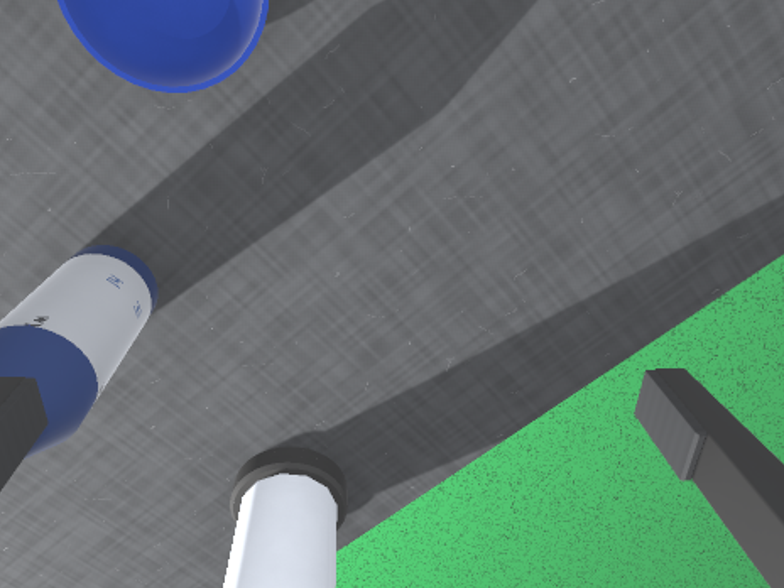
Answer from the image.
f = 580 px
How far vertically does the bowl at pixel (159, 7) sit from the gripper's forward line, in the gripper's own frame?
6.2 centimeters up.

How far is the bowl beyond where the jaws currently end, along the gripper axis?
Approx. 25.8 centimeters.

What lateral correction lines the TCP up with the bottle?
13.6 centimeters to the left.

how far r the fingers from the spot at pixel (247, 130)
Approx. 26.7 centimeters.

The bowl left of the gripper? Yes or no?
Yes.

